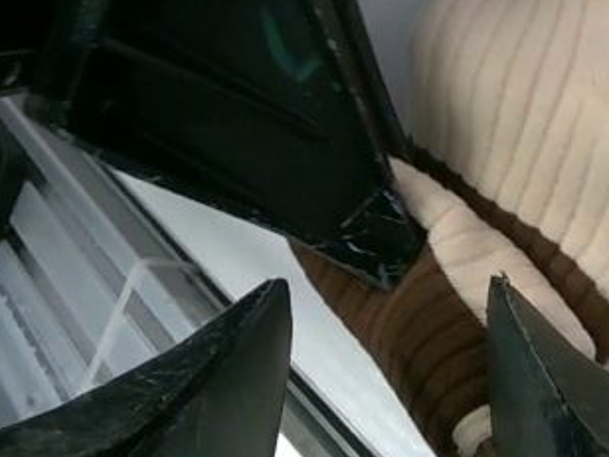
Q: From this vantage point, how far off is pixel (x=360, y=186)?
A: About 0.167 m.
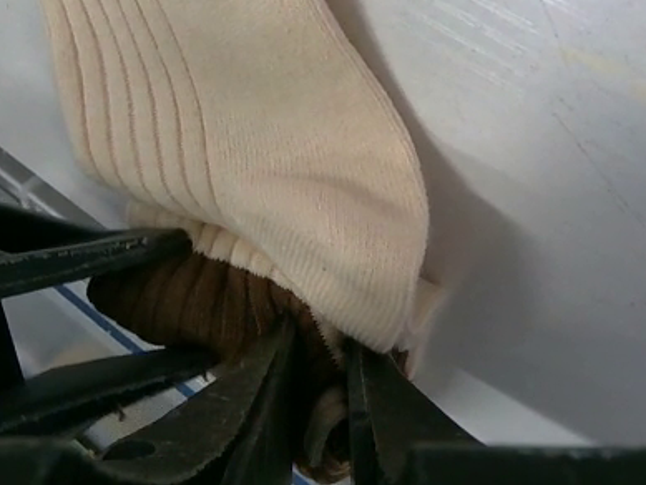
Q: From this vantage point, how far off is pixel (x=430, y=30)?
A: About 0.093 m.
